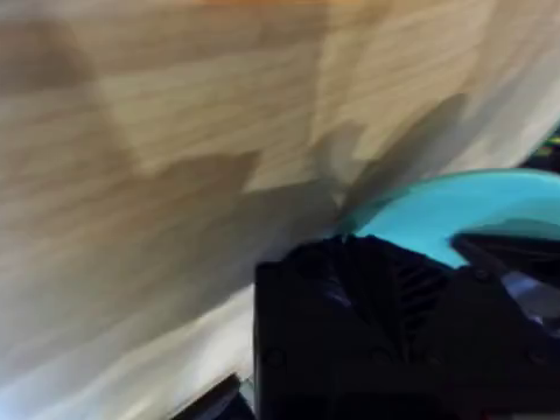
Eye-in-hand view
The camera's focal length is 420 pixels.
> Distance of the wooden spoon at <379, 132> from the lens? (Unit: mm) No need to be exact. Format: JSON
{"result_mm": null}
